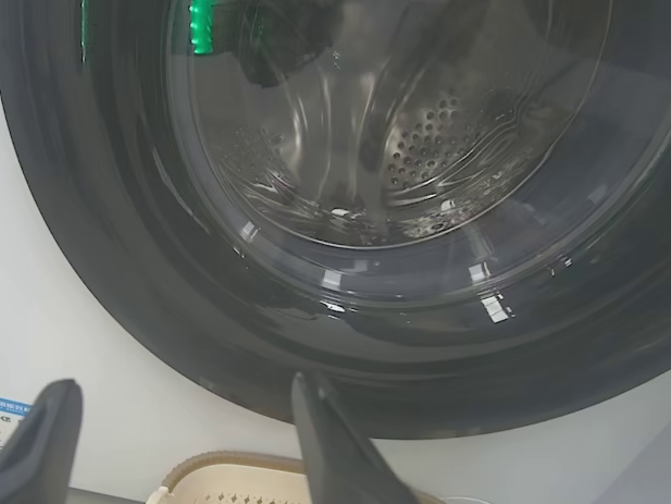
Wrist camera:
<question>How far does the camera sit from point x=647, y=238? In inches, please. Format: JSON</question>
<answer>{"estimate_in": 14.6}</answer>
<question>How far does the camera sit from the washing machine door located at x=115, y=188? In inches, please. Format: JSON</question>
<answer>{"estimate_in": 13.2}</answer>
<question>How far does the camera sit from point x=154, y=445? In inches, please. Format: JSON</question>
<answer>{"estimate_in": 18.3}</answer>
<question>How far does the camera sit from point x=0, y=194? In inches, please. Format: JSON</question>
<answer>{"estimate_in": 13.6}</answer>
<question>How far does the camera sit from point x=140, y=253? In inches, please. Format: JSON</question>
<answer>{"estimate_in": 13.8}</answer>
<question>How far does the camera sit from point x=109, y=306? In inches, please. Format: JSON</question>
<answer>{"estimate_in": 14.1}</answer>
